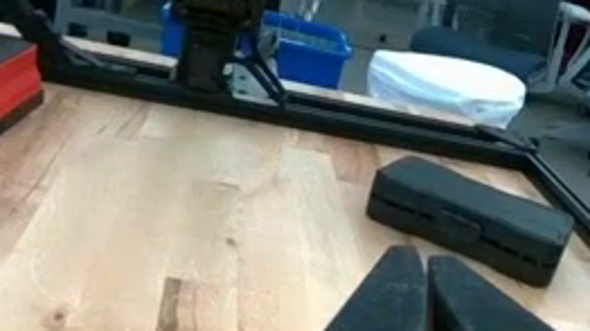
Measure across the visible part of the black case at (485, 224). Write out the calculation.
Physical size ~ 15.5 cm
Edges: (374, 182), (561, 253)
Size in pixels = sqrt((561 - 374)**2 + (253 - 182)**2) = 200 px
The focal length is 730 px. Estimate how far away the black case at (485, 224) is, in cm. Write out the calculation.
Distance from the camera = focal length * physical size / size in pixels = 730 * 15.5 / 200 = 56.6 cm
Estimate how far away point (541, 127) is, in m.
3.758
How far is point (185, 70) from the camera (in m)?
0.741
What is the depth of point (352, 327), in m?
0.079
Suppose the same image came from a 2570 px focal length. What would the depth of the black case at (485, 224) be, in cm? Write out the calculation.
Distance from the camera = focal length * physical size / size in pixels = 2570 * 15.5 / 200 = 199.2 cm
